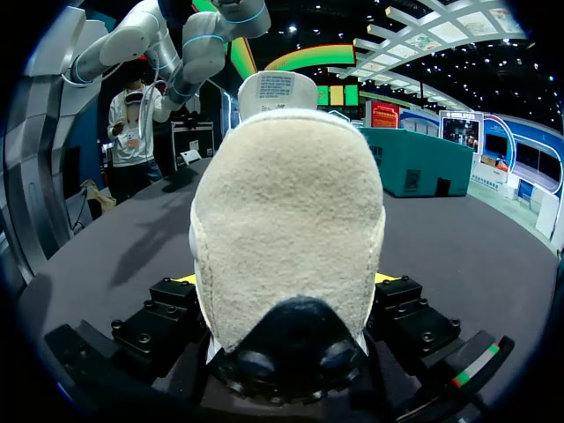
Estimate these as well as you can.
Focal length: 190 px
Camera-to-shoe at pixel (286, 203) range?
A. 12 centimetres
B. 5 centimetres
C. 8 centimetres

B.

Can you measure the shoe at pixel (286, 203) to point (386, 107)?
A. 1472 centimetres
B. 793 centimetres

B.

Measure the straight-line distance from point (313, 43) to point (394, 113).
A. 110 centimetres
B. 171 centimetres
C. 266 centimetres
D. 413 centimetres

D.

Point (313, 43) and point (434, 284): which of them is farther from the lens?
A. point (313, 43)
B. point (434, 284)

A.

